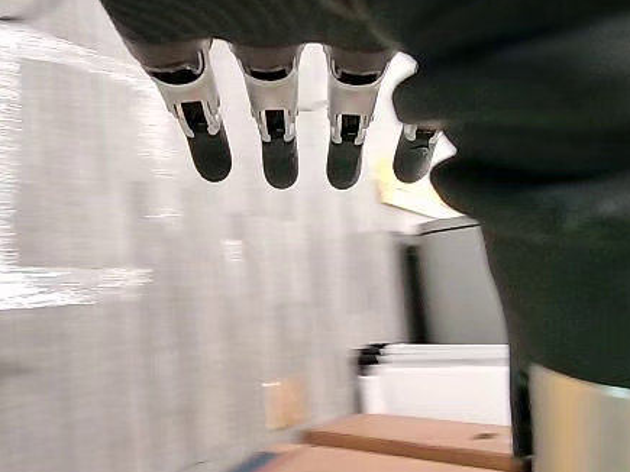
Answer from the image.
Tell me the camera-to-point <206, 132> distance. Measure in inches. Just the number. 6
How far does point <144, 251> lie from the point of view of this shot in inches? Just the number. 27
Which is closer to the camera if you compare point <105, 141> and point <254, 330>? point <105, 141>
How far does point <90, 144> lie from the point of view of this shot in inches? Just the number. 26
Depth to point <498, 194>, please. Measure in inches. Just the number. 2
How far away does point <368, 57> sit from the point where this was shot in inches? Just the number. 4
